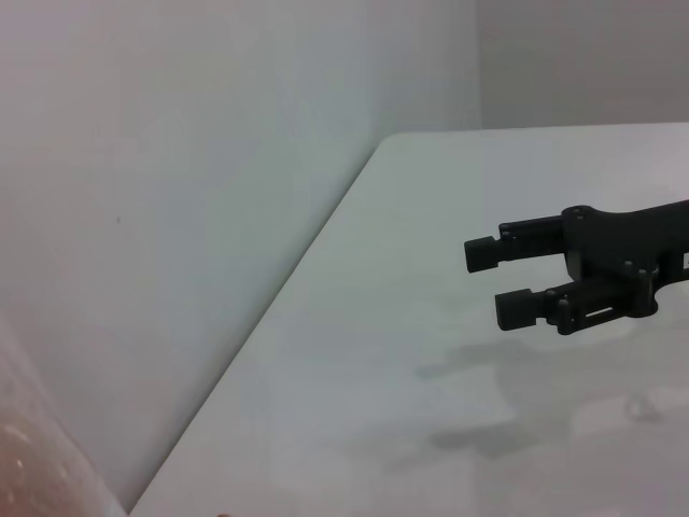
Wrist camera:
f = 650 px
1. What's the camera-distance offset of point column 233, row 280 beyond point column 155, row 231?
Something like 8.8 centimetres.
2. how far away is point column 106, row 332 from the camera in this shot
40.6 centimetres, roughly.
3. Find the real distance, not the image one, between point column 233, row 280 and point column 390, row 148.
Looks like 33.2 centimetres.
